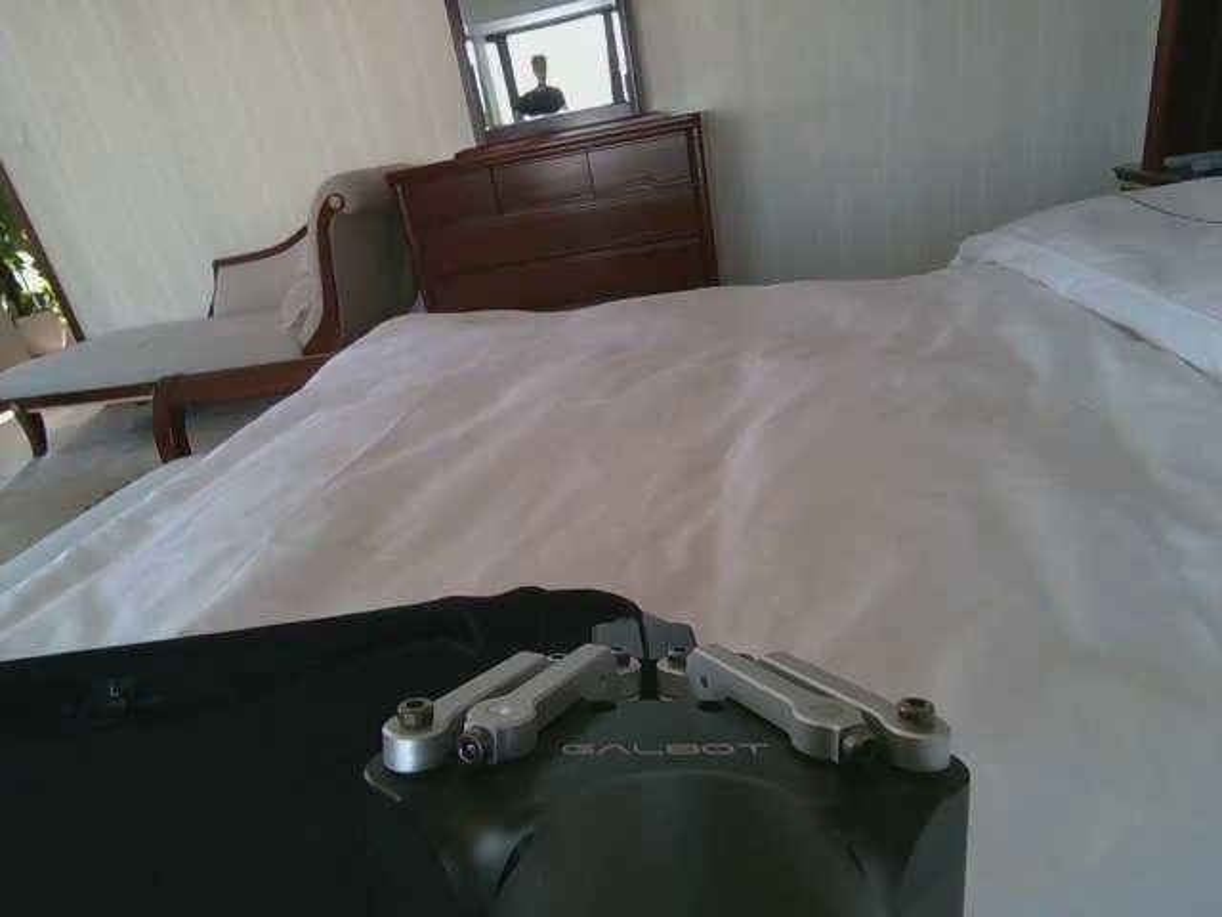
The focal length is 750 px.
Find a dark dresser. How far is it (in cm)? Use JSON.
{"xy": [592, 214], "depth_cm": 266.1}
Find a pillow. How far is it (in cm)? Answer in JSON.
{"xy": [1135, 258], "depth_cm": 81.4}
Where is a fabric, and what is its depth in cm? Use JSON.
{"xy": [142, 354], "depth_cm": 302.2}
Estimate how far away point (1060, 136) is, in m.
2.704
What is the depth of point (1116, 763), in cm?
32.0
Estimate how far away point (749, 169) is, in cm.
294.8
